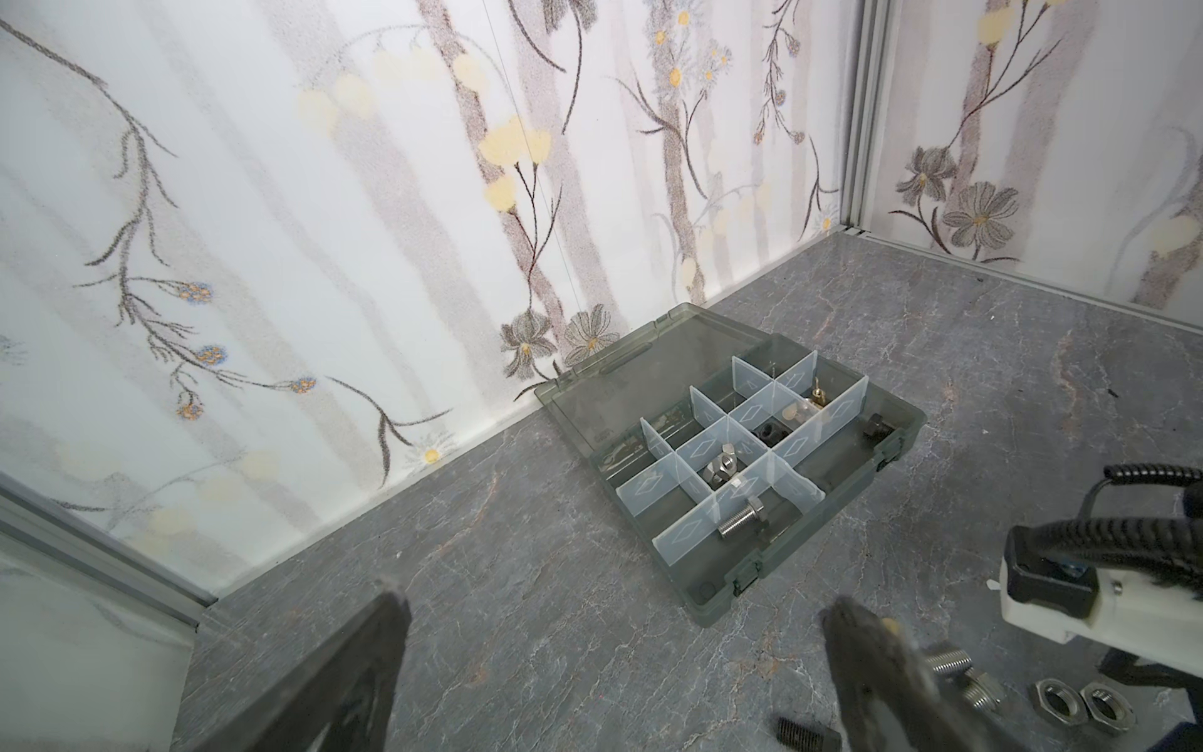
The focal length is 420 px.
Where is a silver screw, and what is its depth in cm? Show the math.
Position in the image: (754, 510)
Edge pixels: (719, 526), (763, 505)
Apparent span = sqrt((763 - 719)^2 + (526 - 505)^2) = 49 px
True span: about 4.7 cm
Depth = focal length * true span / apparent span = 420 * 4.7 / 49 = 40.3 cm
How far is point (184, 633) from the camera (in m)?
0.48
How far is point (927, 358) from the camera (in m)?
0.52
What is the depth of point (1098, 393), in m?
0.44
